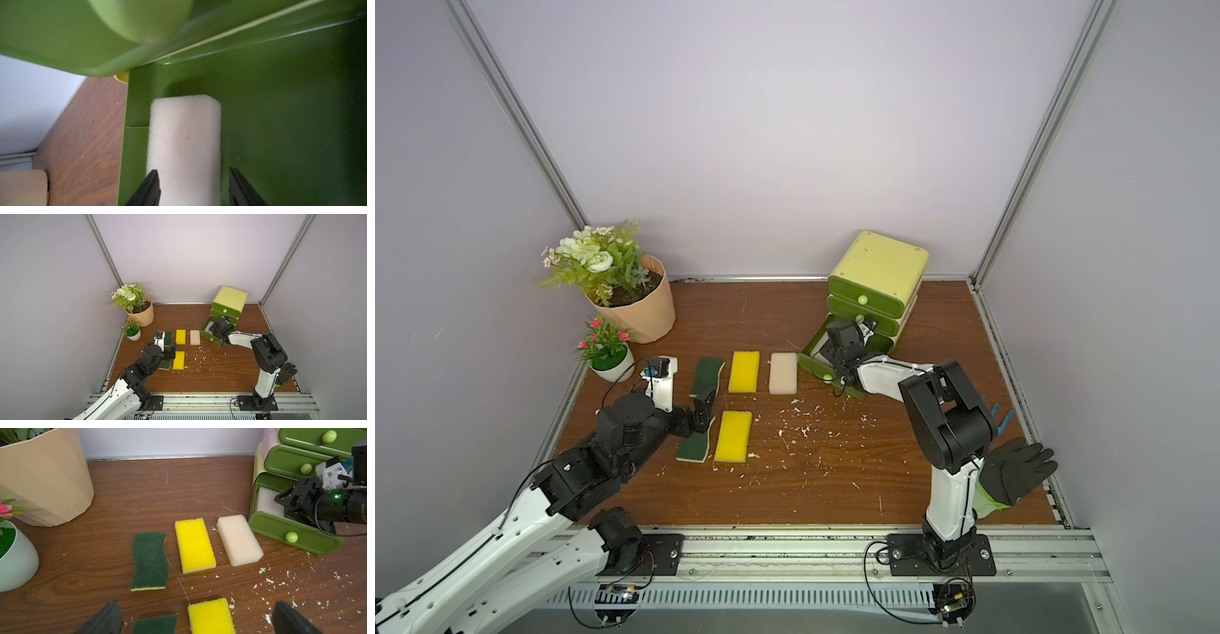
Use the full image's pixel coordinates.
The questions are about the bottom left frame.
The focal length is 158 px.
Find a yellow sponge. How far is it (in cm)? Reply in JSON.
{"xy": [211, 622], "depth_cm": 26.0}
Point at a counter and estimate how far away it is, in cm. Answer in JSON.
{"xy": [214, 482], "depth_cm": 51.1}
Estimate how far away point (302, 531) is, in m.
0.350
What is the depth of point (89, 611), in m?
0.267
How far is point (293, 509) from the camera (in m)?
0.328
